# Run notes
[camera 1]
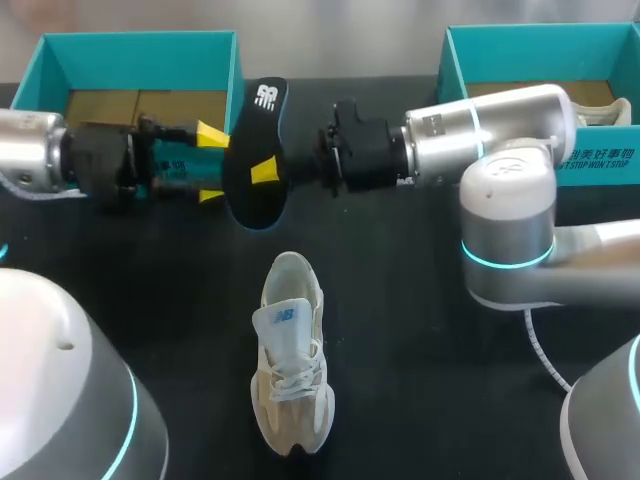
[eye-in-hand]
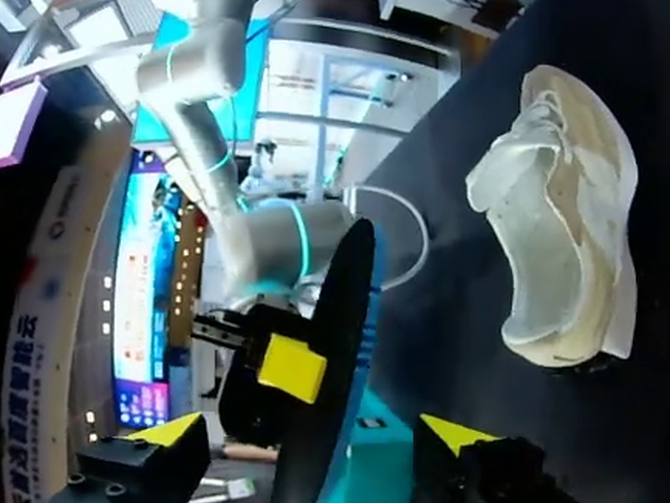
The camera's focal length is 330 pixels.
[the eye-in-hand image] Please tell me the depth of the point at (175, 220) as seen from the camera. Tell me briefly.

Depth: 20.4 ft.

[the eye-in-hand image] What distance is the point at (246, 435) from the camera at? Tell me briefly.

Depth: 0.7 ft.

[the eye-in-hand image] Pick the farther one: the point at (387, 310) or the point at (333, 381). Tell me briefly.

My answer is the point at (387, 310).

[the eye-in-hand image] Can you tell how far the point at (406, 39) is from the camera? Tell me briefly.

5.8 ft, roughly.

